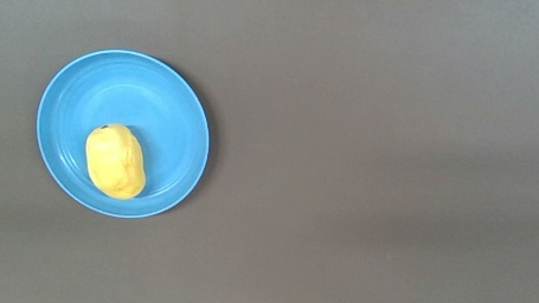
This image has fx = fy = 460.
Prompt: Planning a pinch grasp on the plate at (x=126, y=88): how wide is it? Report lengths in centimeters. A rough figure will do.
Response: 20 cm

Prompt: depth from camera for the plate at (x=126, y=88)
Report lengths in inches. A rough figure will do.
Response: 21 in

